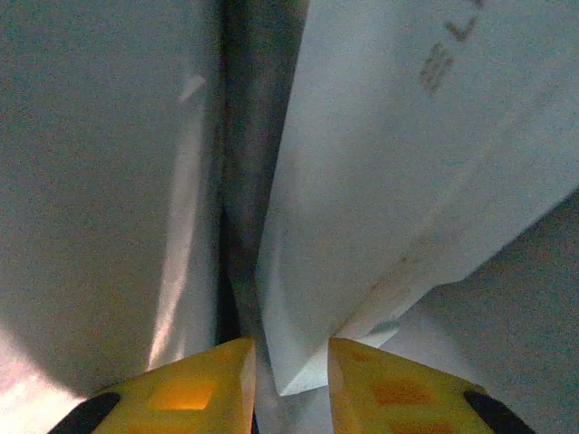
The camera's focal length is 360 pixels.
1. what move, relative to the hand itself, reaches the flat white box at pixel column 407, row 181
Tell me briefly.
Approximately 1.9 cm right, 5.3 cm up and 1.3 cm back.
